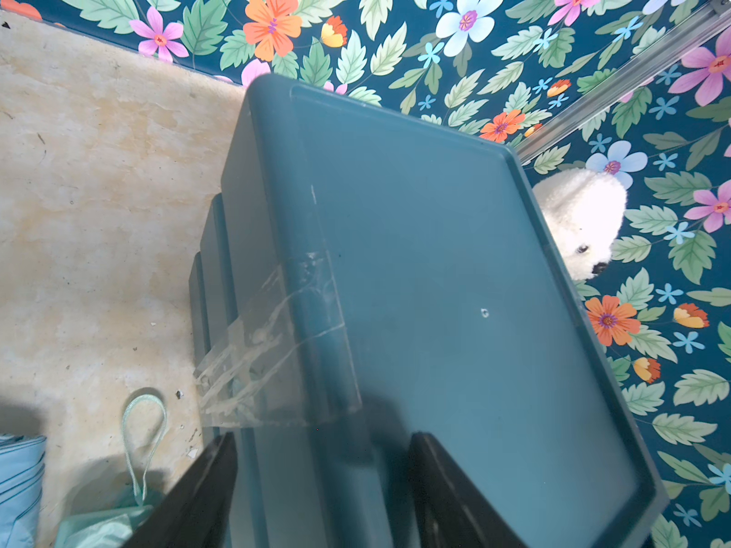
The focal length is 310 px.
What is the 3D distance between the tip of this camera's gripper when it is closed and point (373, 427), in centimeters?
1.5

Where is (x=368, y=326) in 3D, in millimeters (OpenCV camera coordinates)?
(0, 18, 112)

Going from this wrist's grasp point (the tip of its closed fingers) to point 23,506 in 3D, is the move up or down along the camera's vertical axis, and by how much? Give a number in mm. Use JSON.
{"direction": "down", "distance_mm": 75}

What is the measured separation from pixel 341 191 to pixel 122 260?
240 mm

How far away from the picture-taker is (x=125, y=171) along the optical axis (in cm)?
27.5

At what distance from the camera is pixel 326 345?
0.10 m

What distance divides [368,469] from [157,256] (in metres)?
0.27

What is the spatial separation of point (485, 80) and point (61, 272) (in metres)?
0.63

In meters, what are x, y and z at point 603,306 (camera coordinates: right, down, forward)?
(0.456, 0.059, 0.659)

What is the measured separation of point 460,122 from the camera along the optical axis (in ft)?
2.04

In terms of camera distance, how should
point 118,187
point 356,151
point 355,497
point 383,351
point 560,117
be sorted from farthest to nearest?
point 560,117 → point 118,187 → point 356,151 → point 383,351 → point 355,497

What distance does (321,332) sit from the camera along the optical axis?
0.313ft

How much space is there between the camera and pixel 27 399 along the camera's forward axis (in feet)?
0.61

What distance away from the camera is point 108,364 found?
21.7 cm

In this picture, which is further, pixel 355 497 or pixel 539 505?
pixel 539 505

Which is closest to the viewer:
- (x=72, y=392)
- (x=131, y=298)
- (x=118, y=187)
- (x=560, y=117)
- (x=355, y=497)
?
(x=355, y=497)

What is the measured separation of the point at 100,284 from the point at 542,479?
0.32m

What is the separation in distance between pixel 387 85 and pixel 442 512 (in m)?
0.54

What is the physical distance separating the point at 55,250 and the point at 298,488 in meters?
0.28

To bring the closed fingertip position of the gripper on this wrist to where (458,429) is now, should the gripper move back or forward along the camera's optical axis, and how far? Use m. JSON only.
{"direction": "forward", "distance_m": 0.022}

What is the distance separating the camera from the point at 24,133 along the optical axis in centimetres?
23.6

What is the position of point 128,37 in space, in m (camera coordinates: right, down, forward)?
(-0.276, -0.258, 0.324)

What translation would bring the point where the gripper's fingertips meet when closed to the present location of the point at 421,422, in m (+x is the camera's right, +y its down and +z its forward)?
(0.030, -0.004, 0.013)

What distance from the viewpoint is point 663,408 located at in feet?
1.96

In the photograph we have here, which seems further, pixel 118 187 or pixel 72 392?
pixel 118 187

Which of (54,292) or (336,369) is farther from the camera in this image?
(54,292)

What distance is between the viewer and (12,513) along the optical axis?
0.479 ft
